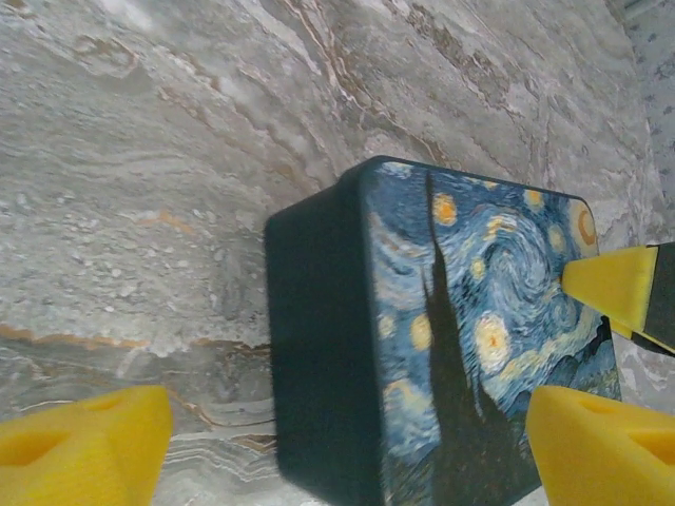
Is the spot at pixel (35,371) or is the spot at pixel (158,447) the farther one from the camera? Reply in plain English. The spot at pixel (35,371), it's more distant.
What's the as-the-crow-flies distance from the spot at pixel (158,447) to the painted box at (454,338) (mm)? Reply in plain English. They're about 99 millimeters apart.
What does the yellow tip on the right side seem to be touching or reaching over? A dark box with a painted lid
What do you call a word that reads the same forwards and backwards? A palindrome
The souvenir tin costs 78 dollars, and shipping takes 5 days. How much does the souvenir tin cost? The souvenir tin costs 78 dollars.
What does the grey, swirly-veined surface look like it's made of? Marble or a stone-look material
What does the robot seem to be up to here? Handling or reaching for a box
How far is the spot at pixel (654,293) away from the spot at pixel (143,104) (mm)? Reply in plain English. My estimate is 214 millimeters.
